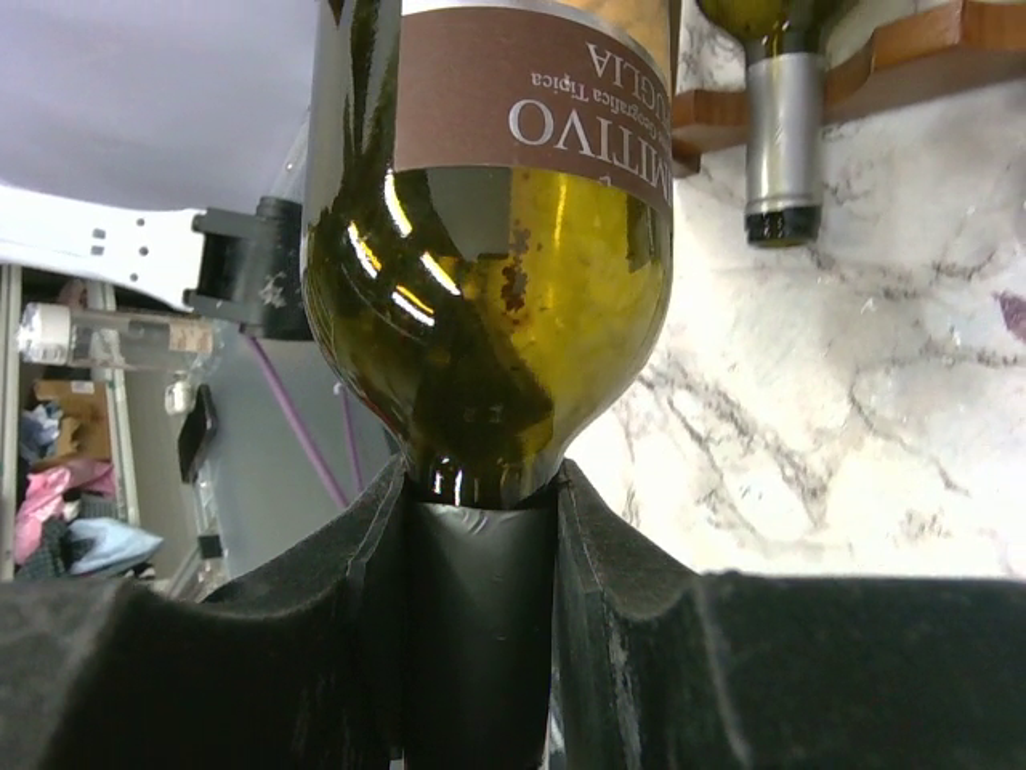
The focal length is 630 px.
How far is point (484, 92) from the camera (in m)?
0.099
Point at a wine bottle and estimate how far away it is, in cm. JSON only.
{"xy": [489, 209], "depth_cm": 9.8}
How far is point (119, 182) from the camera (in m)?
0.629
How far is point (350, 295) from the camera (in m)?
0.104
